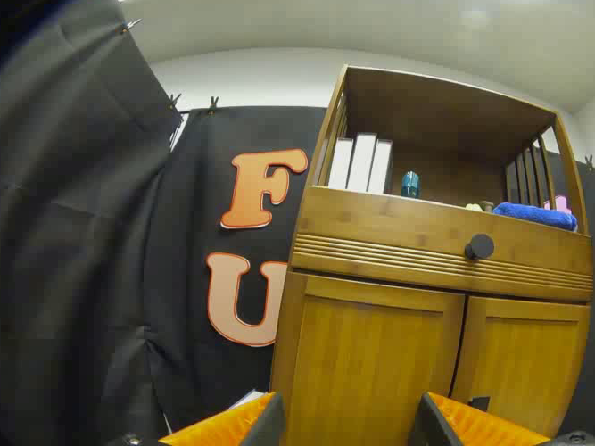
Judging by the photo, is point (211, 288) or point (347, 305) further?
point (211, 288)

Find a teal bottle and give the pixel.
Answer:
[409,185]

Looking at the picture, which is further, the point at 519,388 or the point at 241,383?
the point at 241,383

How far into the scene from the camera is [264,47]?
181.7cm

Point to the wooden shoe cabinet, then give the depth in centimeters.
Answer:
(438, 227), 39.6 centimeters

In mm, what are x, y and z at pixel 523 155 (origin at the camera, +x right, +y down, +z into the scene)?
(657, -263, 645)

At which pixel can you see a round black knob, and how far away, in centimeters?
[479,246], 33.9 centimeters

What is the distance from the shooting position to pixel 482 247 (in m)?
0.338

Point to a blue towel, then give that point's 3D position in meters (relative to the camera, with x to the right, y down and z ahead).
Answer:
(536,215), at (0.423, -0.032, 0.383)

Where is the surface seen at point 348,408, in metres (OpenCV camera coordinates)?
(0.062, 0.308, 0.333)

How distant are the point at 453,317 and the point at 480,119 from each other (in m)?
0.625

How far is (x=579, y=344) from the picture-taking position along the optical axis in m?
0.269

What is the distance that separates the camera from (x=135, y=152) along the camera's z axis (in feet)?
2.838

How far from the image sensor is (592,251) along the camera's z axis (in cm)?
31.0

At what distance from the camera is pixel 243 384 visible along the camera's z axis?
0.777 meters

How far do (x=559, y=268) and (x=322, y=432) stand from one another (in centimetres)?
50.4

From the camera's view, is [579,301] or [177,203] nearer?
[579,301]

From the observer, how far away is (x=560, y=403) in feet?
0.796

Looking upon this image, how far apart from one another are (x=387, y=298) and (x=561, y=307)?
317 mm

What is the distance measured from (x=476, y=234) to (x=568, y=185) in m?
0.323

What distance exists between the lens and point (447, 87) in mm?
574
